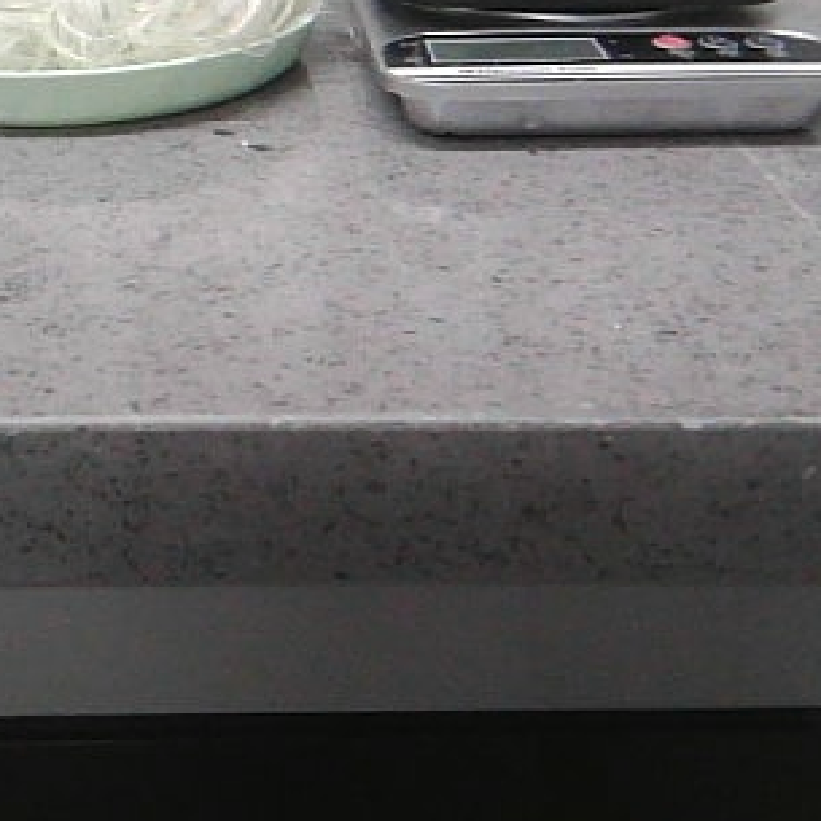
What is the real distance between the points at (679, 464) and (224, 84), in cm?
20.8
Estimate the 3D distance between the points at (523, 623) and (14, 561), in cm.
11.6
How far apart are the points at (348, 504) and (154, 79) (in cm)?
17.9
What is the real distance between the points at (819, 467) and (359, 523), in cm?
9.2
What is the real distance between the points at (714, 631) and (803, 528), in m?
0.047
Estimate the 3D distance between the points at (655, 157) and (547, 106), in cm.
3.9
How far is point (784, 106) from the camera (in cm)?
38.9
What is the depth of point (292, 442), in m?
0.261
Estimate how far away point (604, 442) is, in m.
0.261
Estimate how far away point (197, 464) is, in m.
0.262
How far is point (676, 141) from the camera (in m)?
0.396
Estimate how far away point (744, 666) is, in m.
0.307
